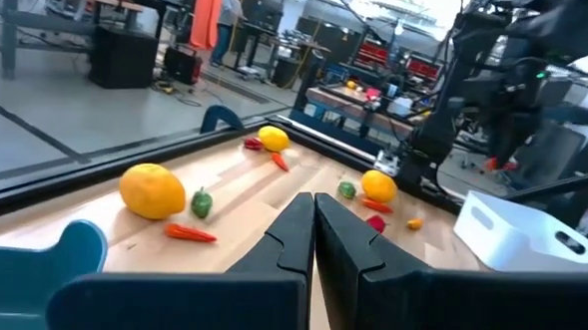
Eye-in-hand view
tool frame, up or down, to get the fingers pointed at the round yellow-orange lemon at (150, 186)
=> Down.
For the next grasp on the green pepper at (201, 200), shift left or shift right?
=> Left.
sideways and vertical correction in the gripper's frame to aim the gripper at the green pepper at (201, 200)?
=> Left by 4.6 in; down by 5.3 in.
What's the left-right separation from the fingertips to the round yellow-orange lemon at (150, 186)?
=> Left by 6.2 in.
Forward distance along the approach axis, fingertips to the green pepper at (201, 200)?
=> 10.1 in.
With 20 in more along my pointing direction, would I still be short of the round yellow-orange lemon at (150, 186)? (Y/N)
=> N.
